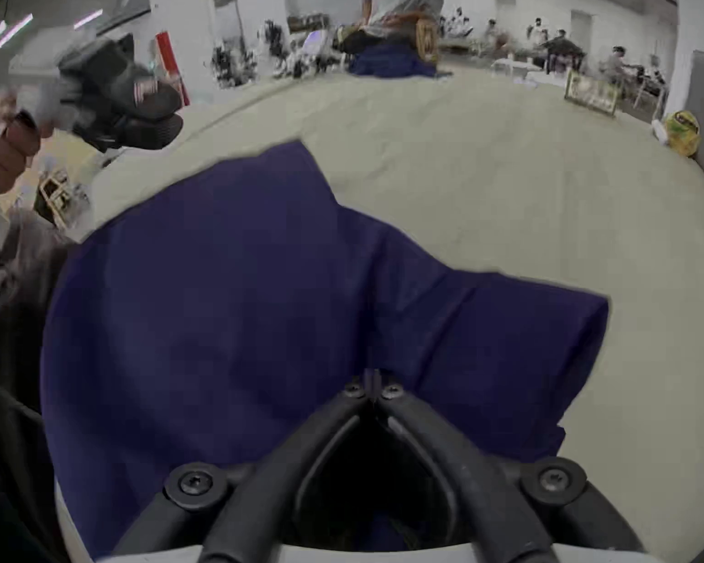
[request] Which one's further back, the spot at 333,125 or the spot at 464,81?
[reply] the spot at 464,81
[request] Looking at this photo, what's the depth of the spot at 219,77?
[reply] about 260.0 cm
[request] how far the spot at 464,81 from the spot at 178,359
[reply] about 61.4 cm
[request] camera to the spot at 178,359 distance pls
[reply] about 11.7 cm
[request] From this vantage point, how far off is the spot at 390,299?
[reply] about 12.4 cm
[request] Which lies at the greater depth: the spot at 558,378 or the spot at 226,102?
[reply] the spot at 226,102
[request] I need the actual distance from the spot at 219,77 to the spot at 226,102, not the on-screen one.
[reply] about 350.3 cm
